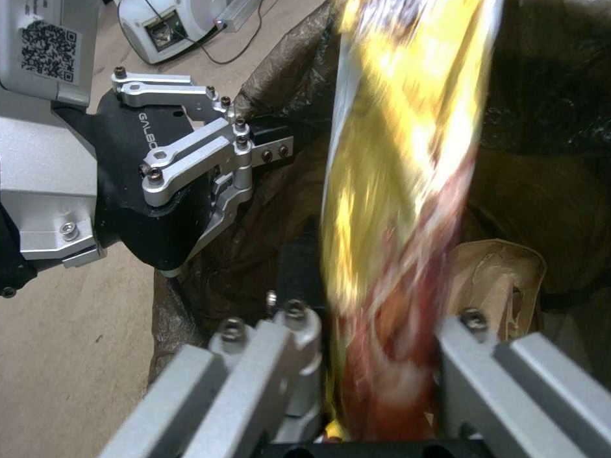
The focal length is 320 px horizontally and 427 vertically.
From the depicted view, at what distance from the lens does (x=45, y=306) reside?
0.918m

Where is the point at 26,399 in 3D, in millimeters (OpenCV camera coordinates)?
(-692, 318, 769)

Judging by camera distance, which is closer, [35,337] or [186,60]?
[35,337]

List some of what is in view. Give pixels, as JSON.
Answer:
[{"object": "yellow wrapper", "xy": [402, 211]}]

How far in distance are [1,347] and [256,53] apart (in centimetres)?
107.4

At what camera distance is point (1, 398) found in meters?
0.798

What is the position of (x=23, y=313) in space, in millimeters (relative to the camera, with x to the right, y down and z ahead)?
(-852, 192, 936)

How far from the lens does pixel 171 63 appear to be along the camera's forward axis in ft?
4.802

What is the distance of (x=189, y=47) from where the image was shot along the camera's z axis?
1471mm

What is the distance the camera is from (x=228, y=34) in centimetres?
138.7

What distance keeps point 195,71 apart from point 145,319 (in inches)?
34.95

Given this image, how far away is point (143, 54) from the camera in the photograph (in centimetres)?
147.7

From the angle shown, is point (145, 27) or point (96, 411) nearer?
point (96, 411)

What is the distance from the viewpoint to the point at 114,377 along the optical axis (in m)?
0.714

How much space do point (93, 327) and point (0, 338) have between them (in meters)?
0.360

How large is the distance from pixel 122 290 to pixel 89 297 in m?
0.117

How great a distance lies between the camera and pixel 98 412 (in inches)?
26.92

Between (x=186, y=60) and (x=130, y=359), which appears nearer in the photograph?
(x=130, y=359)
